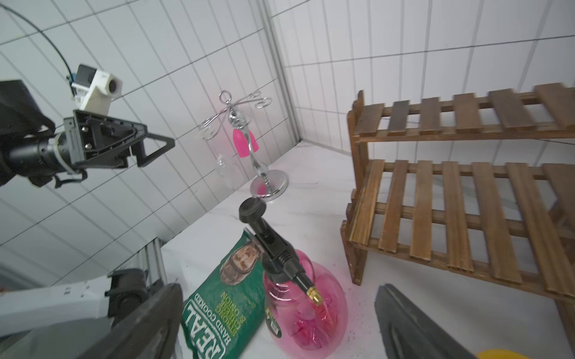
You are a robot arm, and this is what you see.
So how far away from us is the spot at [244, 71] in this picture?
Close to 77 centimeters.
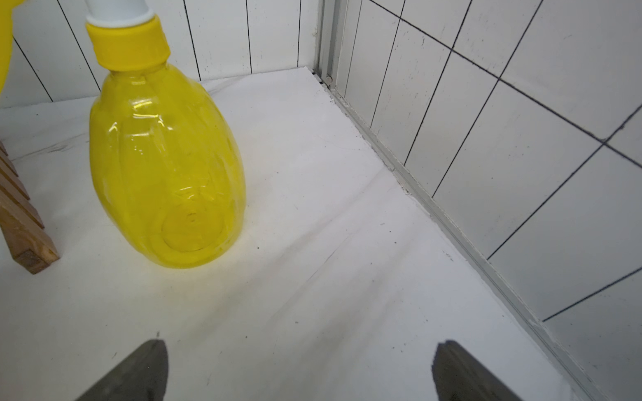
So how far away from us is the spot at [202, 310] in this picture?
Close to 18 centimeters.
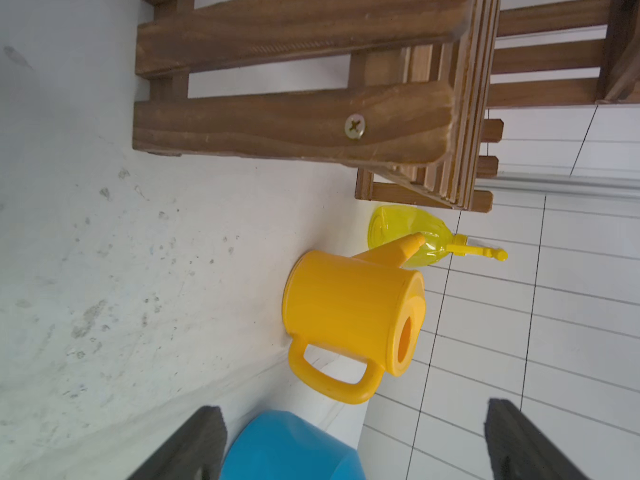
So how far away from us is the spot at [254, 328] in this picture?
Close to 29 centimeters.
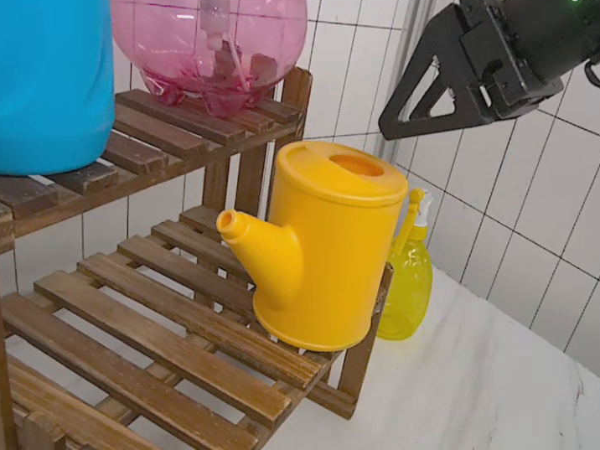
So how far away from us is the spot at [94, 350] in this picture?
Close to 35 centimeters.
